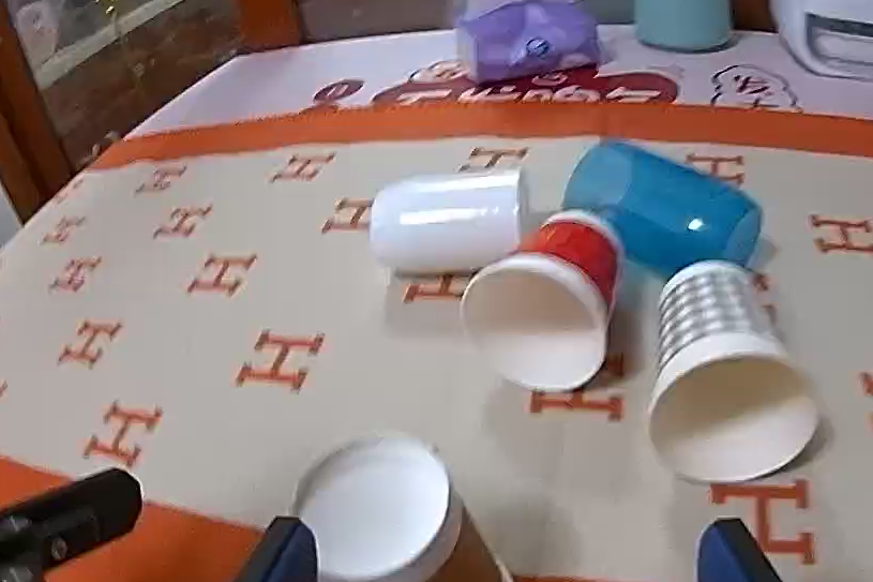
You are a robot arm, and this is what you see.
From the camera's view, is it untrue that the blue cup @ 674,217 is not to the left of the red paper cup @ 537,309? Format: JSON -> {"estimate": "no"}
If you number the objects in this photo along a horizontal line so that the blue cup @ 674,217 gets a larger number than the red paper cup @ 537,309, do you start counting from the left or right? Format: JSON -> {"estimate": "left"}
